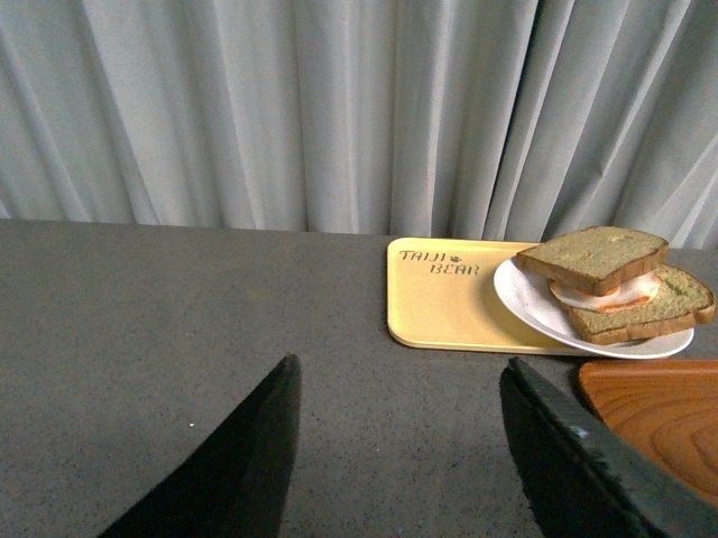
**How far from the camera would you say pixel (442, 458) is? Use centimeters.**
35.3 centimeters

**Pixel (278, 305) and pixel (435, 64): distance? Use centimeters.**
34.6 centimeters

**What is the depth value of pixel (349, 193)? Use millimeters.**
656 millimeters

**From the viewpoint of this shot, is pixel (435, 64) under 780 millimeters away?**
yes

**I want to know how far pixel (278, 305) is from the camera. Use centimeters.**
53.6 centimeters

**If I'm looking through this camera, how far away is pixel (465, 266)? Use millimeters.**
611 millimeters

